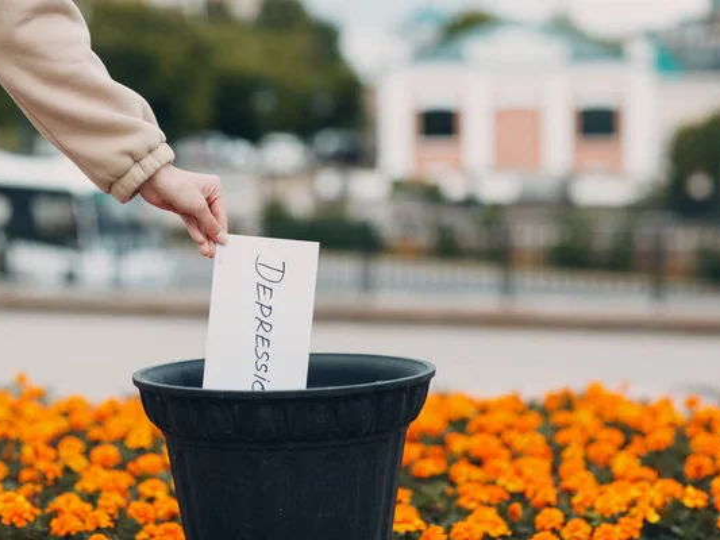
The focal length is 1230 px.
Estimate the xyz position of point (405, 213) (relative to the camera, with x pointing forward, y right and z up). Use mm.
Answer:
(36650, 1365, 1666)

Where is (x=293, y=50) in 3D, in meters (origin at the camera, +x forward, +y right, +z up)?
(64.77, -3.48, 11.53)

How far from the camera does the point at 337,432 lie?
8.04 feet

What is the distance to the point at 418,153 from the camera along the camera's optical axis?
58112mm

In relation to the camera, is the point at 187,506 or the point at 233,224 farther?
the point at 233,224

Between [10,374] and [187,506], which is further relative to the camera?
[10,374]

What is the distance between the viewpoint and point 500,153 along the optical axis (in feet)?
185

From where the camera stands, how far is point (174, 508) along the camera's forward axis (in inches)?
140

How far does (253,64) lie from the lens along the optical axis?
190 ft

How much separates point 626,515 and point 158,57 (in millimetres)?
37883

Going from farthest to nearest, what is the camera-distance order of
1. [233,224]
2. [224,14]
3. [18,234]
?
[224,14] > [18,234] > [233,224]

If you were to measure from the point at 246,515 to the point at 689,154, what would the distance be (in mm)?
50081

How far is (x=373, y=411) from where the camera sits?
8.11ft

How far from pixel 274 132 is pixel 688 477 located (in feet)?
187

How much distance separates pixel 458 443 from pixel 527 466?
553 mm

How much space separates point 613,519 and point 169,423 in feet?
5.25

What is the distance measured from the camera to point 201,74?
4243 cm

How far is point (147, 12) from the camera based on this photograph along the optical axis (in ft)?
138

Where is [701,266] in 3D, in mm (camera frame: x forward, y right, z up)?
(15557, 4317, 43)

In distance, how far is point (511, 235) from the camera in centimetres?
1540

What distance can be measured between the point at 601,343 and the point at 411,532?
362 inches

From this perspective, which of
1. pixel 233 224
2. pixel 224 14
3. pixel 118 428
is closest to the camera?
pixel 118 428
